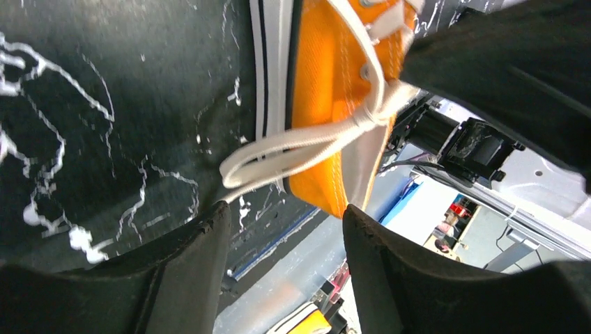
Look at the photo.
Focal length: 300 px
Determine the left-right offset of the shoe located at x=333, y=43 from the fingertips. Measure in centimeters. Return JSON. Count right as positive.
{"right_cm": 2.2}
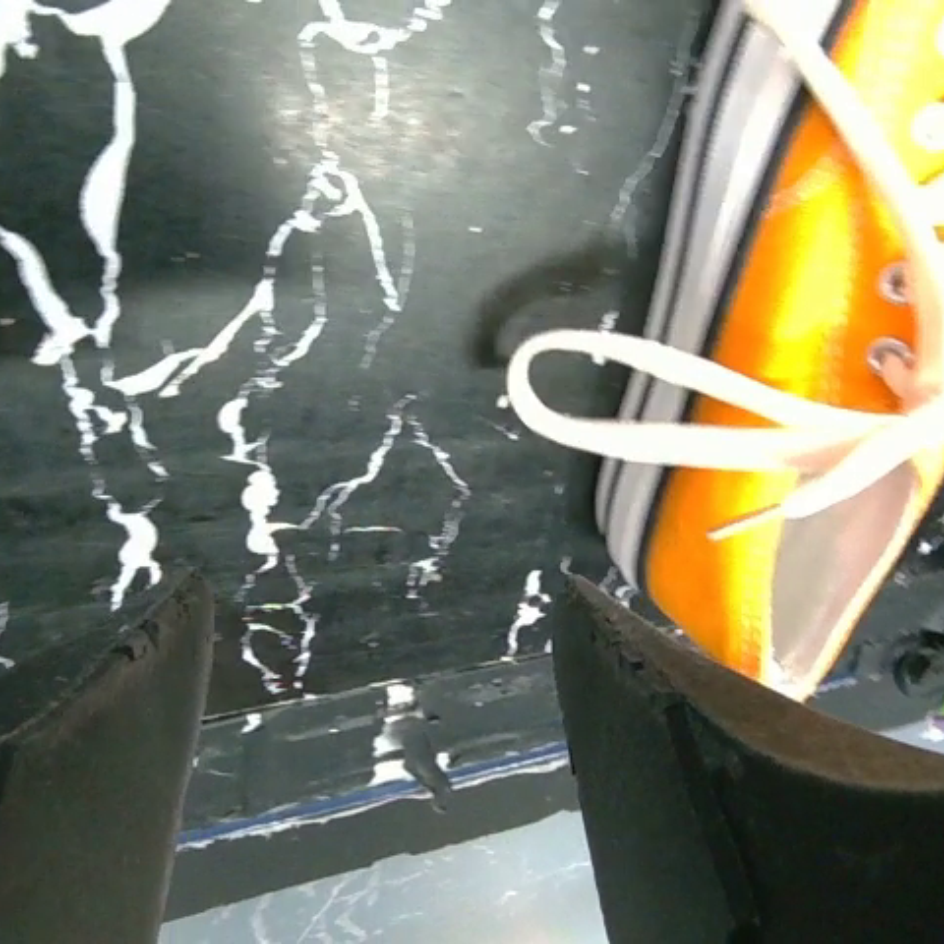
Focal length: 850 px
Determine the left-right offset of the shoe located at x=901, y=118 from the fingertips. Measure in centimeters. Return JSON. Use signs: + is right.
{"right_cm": 10.7}
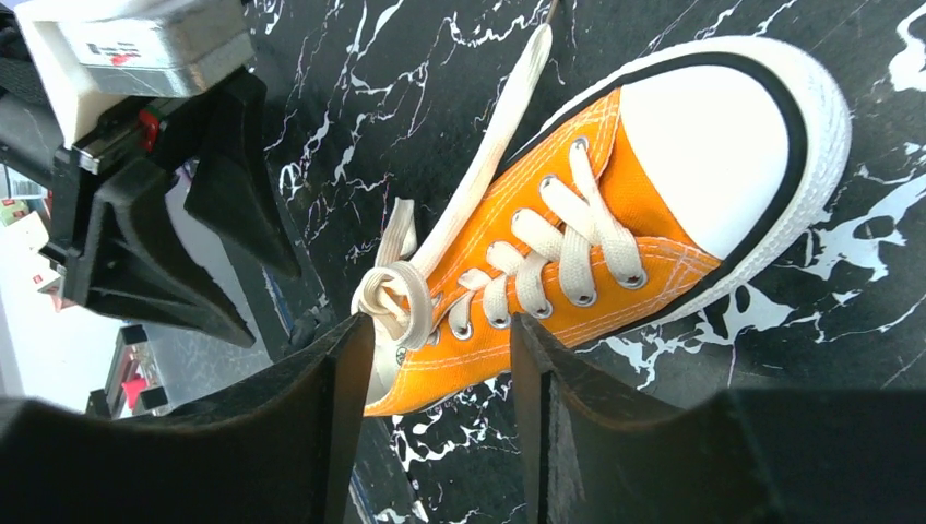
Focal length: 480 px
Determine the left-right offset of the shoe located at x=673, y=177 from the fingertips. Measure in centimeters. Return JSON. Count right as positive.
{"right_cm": 6.9}
